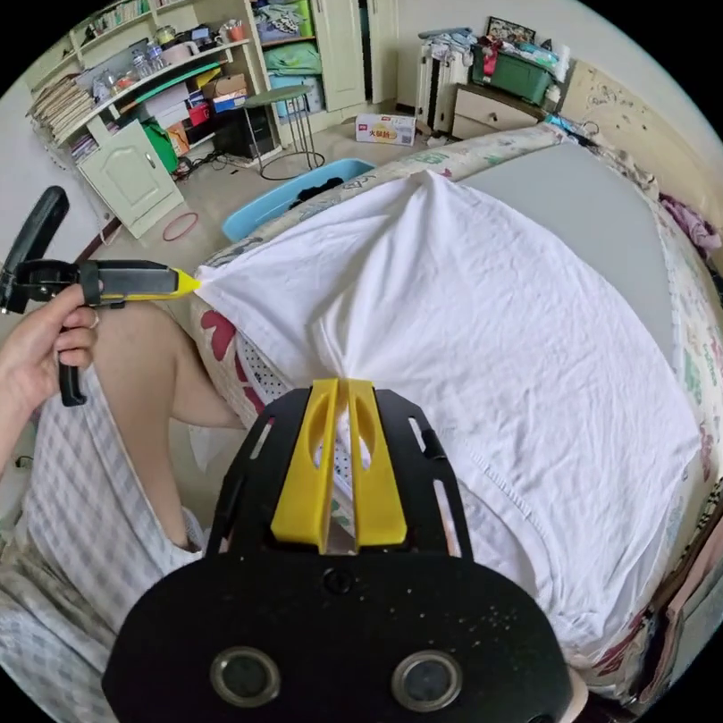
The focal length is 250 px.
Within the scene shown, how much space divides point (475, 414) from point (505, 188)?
1.731 feet

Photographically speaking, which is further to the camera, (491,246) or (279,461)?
(491,246)

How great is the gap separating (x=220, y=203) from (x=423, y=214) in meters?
1.912

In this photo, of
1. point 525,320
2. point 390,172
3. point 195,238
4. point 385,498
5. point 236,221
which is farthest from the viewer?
point 195,238

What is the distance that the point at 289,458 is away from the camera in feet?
0.246

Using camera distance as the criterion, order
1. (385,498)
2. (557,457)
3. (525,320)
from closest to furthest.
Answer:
(385,498), (557,457), (525,320)

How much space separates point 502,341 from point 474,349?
1.56 inches

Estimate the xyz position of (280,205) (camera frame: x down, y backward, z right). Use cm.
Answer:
(-67.0, -93.4, -32.9)

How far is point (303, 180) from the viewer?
90.3 centimetres

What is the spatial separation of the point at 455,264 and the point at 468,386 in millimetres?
150

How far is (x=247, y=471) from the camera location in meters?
0.069

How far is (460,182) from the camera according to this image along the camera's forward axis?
0.435 m

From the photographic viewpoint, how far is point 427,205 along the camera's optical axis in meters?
0.323

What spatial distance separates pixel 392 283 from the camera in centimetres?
27.4

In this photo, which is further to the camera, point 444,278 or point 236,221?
point 236,221

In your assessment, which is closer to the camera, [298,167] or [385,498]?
[385,498]

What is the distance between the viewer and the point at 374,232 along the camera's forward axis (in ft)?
1.022

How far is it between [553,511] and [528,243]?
0.344 metres

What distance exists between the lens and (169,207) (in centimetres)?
158.7

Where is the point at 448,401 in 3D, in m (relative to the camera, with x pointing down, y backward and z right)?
(0.037, -0.230, 0.082)

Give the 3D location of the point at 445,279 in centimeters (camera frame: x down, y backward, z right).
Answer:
(-9.6, -27.9, 9.7)

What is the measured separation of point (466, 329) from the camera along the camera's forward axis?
0.260m
